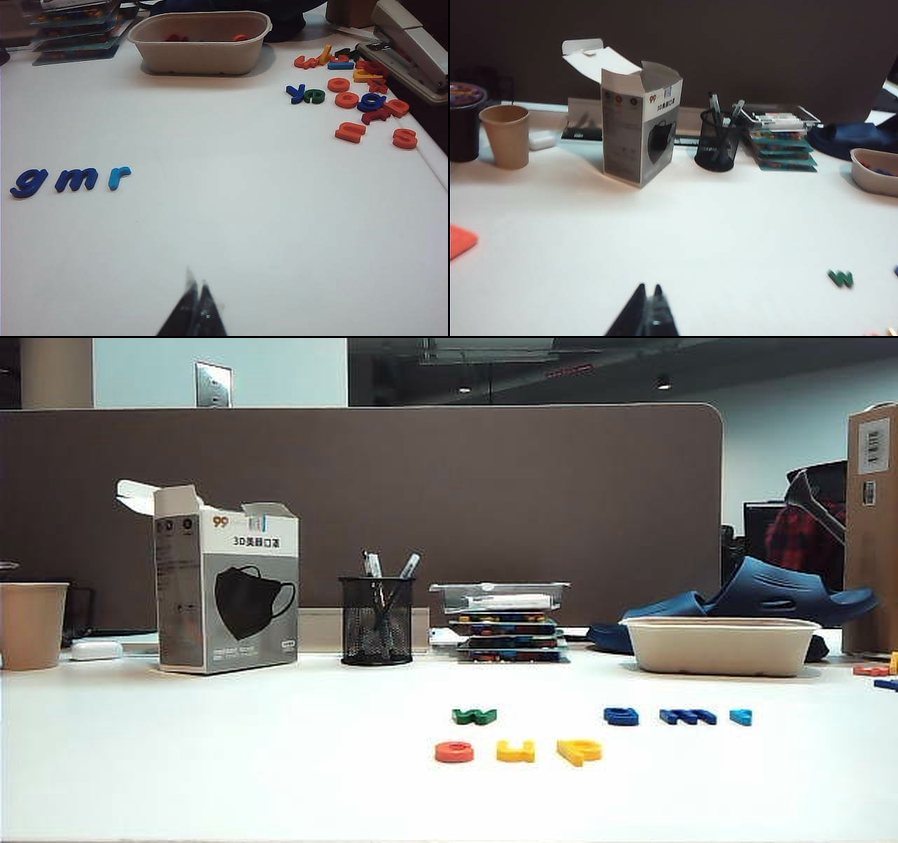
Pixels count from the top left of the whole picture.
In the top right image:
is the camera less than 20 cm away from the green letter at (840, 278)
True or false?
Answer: False
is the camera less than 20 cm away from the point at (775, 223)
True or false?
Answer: False
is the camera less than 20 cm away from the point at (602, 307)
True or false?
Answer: False
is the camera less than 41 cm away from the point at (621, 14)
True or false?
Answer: False
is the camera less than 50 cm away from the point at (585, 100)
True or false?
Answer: False
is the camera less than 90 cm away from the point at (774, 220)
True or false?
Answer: True
